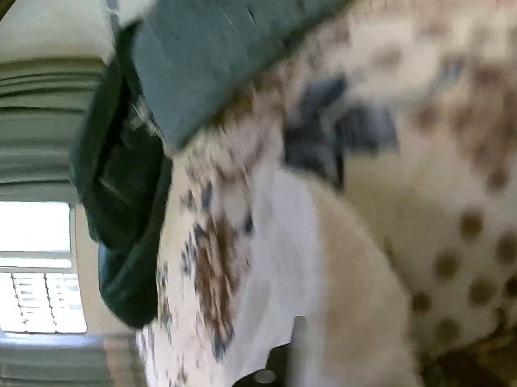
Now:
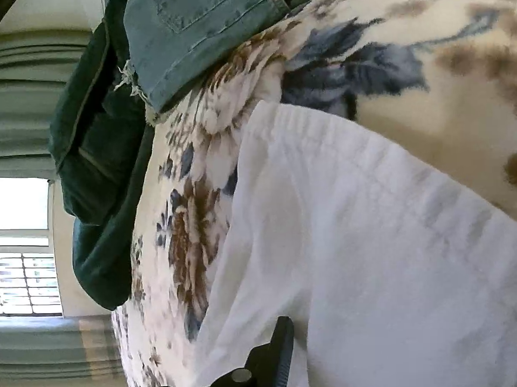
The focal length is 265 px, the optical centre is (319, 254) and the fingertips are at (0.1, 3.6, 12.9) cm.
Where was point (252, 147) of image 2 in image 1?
[262, 204]
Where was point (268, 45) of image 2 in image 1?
[270, 94]
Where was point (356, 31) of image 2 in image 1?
[344, 88]
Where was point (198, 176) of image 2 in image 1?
[218, 214]
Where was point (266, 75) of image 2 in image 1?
[270, 126]
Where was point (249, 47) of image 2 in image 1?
[253, 93]
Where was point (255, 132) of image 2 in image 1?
[263, 190]
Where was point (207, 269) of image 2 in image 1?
[231, 299]
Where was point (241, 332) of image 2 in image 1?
[265, 351]
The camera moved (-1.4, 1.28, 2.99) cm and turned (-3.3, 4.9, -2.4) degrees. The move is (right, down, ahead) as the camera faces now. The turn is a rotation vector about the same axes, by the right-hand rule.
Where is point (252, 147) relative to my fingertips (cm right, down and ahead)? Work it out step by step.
In image 1: (262, 204)
Lens distortion: too large to triangulate
Depth by eye ≈ 15.6 cm
Right of the camera ≈ -4.3 cm
Down from the camera ≈ -6.9 cm
From the fingertips = (right, down, depth) - fingertips = (-4.3, -6.9, 15.6) - (0.1, 3.6, 12.9) = (-4.4, -10.5, 2.7) cm
Would closing now pinch that exact spot? no
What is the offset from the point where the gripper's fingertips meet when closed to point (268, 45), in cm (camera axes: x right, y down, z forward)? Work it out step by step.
In image 1: (270, 94)
Lens distortion: too large to triangulate
Depth by eye ≈ 17.7 cm
Right of the camera ≈ -4.5 cm
Down from the camera ≈ -18.7 cm
From the fingertips = (right, down, depth) - fingertips = (-4.5, -18.7, 17.7) - (0.1, 3.6, 12.9) = (-4.6, -22.3, 4.8) cm
Would closing now pinch that exact spot? no
